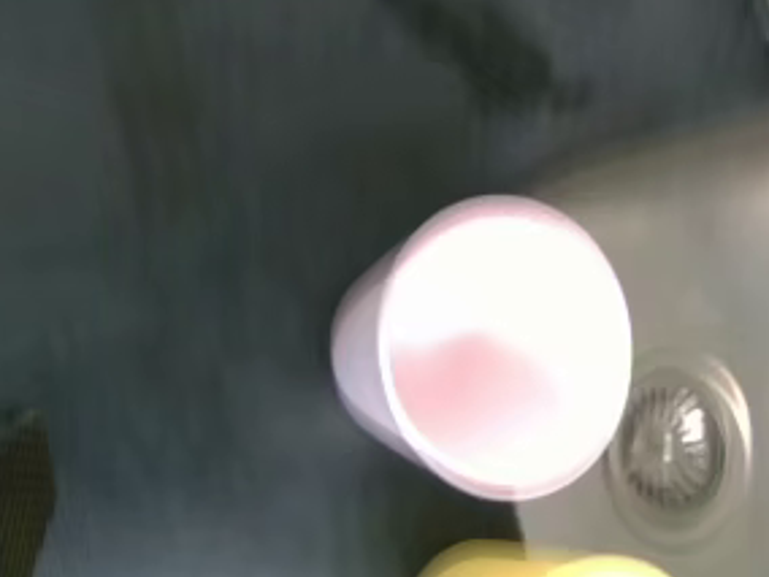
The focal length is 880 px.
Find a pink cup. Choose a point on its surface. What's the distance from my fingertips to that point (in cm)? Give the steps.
Where the fingertips would meet: pixel (422, 530), depth ≈ 9.6 cm
Pink cup: pixel (526, 310), depth ≈ 26.8 cm
Ahead = object depth - fingertip depth = 26.8 - 9.6 = 17.2 cm
Right of the fingertips ≈ 3.2 cm
Down from the fingertips ≈ -0.4 cm
Straight-line distance = sqrt(ahead^2 + right^2 + down^2) = sqrt(17.2^2 + 3.2^2 + (-0.4)^2) = 17.5 cm
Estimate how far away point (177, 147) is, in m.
0.30
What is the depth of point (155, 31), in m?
0.31
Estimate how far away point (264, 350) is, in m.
0.30
